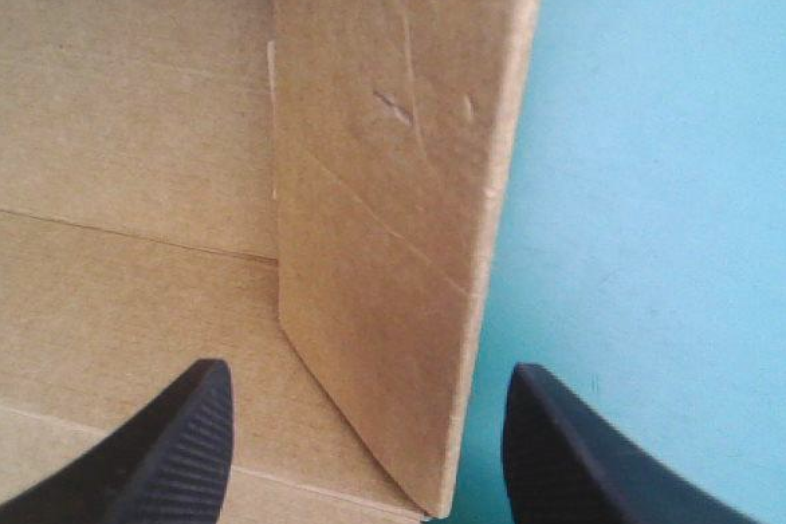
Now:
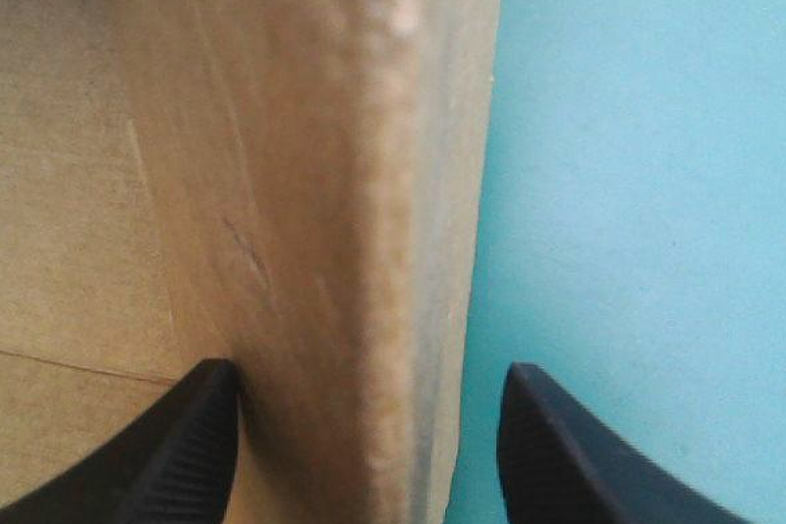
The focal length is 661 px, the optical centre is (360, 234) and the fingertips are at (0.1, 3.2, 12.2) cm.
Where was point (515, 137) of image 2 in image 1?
[544, 79]
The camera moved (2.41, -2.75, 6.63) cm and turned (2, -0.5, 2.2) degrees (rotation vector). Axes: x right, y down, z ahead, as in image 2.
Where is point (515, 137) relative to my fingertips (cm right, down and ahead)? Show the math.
Match in image 1: (544, 79)
Lens distortion: small
Without the rotation = (544, 79) rotated by (-2, 0.5, -2.2) degrees = (543, 96)
Parallax in y = 96 − 137 = -41 px
Pixels from centre = 96 − 234 = -138 px
Depth = (focal length × move down − pixels from centre × move ahead) ÷ parallax = (661 × (-2.75) − (-138) × 6.63) ÷ (-41) = (-1817.75 − (-914.94)) ÷ (-41) = -902.81 ÷ (-41) = 22.0 cm
Right of the camera = (x − centre x) × depth ÷ focal length = (515 − 360) × 22.0 ÷ 661 = 5.2 cm
Down from the camera = (y − centre y) × depth ÷ focal length = (137 − 234) × 22.0 ÷ 661 = -3.2 cm
Offset = (right, down, depth) − fingertips = (5.2, -3.2, 22.0) − (0.1, 3.2, 12.2) = (5.1, -6.4, 9.8) cm
Between the fingers? no
